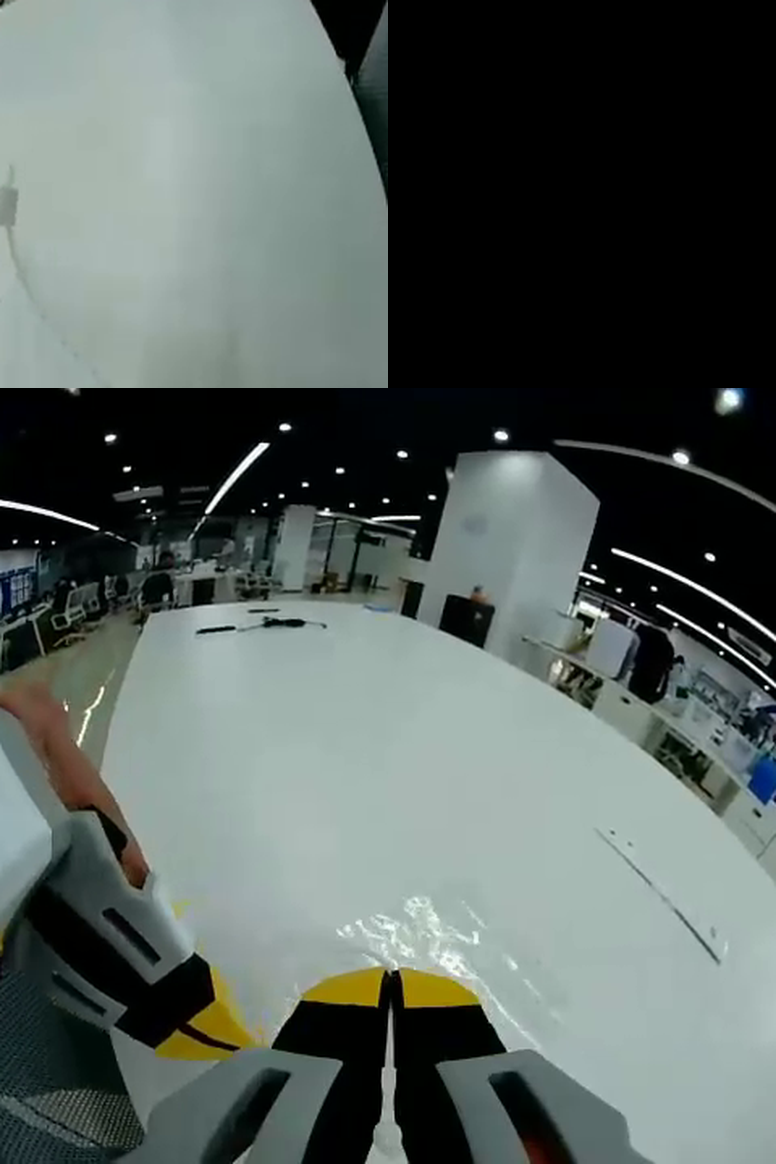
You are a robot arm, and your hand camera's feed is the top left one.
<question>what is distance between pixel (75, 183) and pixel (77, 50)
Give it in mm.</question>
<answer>roughly 203 mm</answer>
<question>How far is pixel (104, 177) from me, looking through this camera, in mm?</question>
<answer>roughly 256 mm</answer>
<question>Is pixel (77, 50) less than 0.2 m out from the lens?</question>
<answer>no</answer>
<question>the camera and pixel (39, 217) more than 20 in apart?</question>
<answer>no</answer>
